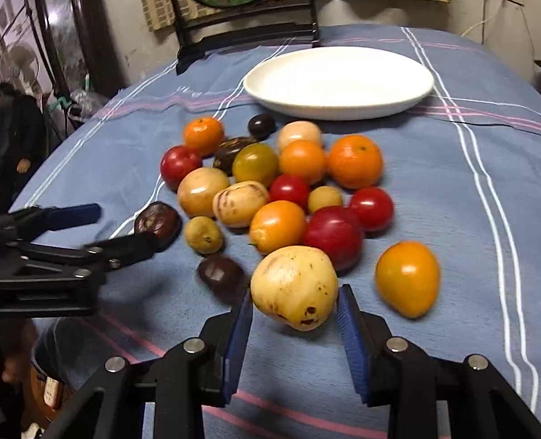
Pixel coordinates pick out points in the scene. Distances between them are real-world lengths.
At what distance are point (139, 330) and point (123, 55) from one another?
6.197 ft

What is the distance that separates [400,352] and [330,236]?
92 mm

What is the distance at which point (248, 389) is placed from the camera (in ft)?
0.415

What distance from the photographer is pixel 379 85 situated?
0.338 metres

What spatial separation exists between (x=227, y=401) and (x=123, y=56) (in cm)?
197.9

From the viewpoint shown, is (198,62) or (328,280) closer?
(328,280)

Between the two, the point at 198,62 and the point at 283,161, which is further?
the point at 198,62

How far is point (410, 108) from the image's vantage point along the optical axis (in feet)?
0.927

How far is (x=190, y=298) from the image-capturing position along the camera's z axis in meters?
0.176

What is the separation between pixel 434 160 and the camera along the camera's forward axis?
0.219 meters

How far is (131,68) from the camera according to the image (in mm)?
1443

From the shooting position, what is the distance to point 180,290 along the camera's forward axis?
7.14 inches

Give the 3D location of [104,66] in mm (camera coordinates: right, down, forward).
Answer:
(-1057, -938, 1294)

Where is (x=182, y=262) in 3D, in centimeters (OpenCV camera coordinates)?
(-6.6, 3.2, 19.8)

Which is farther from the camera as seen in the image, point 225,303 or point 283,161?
point 283,161

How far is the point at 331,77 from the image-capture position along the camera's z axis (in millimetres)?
376

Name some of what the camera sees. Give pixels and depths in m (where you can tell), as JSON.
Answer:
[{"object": "dark chair", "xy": [246, 33], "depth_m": 0.574}, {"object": "person", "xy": [20, 132]}, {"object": "dark purple fruit", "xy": [159, 221], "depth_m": 0.210}, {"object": "yellow-orange fruit", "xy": [409, 278], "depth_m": 0.128}, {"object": "empty white oval plate", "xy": [339, 82], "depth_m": 0.361}, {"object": "pale yellow speckled fruit", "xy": [293, 284], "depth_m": 0.103}]

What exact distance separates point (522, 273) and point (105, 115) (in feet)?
2.293
